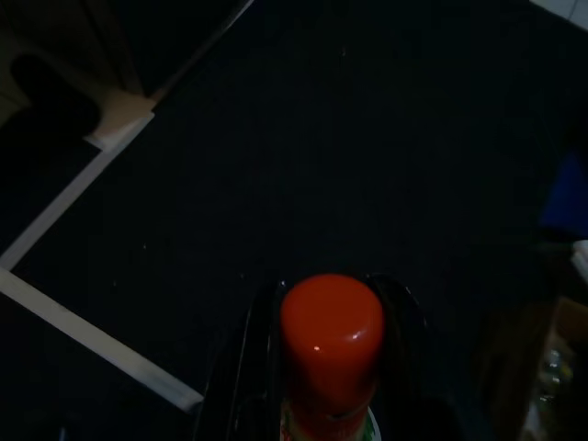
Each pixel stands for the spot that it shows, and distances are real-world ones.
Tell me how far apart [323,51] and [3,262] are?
1.592 feet

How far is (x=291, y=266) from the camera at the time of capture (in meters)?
0.427

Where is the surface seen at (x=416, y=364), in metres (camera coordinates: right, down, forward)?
(0.023, 0.027, 0.068)

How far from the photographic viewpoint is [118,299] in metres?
0.401

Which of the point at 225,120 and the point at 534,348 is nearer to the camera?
the point at 534,348

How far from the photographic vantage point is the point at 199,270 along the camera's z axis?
16.50 inches

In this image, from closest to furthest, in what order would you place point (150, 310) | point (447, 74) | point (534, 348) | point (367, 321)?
1. point (367, 321)
2. point (534, 348)
3. point (150, 310)
4. point (447, 74)

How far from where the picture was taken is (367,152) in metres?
0.491

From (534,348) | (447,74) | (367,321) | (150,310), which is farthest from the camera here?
(447,74)

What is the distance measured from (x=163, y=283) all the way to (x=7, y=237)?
184 mm

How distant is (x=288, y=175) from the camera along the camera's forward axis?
469 millimetres

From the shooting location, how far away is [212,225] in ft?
1.439

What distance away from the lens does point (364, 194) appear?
1.535ft

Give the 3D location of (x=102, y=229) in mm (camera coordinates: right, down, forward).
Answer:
(-219, 15, 425)

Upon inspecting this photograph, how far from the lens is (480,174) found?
0.497 metres

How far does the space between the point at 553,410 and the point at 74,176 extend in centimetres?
54.7

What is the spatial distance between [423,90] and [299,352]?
21.30 inches

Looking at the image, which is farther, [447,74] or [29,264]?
[447,74]

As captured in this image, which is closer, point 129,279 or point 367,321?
point 367,321

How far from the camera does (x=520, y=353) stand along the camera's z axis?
1.106ft

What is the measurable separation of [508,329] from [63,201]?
1.660ft

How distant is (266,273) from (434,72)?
39.3 cm

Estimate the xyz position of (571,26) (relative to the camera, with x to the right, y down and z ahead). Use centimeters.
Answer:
(46.9, -31.9, 62.0)
